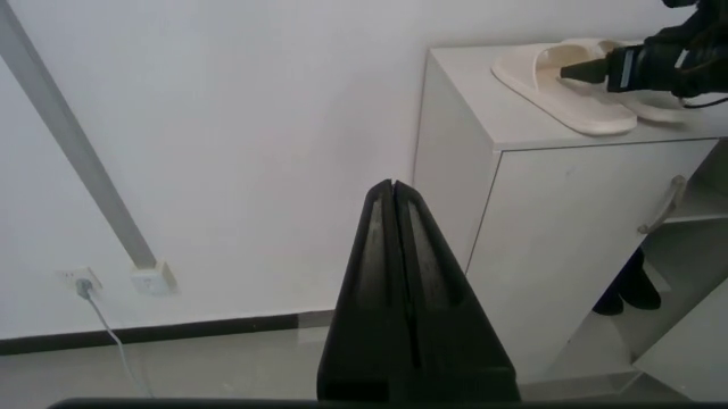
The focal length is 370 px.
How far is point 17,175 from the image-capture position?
623 mm

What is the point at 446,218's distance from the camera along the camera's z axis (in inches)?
21.30

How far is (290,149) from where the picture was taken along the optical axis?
2.137ft

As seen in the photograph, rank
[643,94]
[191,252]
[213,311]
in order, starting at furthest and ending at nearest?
[213,311] > [191,252] > [643,94]

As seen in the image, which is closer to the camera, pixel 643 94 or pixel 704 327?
pixel 643 94

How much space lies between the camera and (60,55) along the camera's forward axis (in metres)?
0.506

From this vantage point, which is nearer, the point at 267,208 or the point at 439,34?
the point at 439,34

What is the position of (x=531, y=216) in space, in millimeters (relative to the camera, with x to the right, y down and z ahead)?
(204, 8, 443)

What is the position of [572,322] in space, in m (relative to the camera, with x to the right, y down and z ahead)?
(0.374, 0.200, 0.650)

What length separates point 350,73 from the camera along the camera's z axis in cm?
57.0

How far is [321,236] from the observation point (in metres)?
0.815

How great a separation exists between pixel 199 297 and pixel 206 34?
646 millimetres

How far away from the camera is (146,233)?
2.457 ft

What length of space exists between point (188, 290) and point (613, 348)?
103.7 cm

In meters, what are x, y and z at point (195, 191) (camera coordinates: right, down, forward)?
(-0.314, -0.035, 0.689)

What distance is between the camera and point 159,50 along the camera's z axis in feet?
1.691

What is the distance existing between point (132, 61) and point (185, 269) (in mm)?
479

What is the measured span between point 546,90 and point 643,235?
0.251 meters

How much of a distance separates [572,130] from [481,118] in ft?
0.314

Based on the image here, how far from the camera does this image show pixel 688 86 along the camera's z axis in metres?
0.356

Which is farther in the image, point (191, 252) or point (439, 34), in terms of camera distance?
point (191, 252)

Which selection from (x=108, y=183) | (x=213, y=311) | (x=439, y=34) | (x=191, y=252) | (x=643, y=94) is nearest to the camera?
(x=643, y=94)

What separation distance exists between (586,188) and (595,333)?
25.75 inches
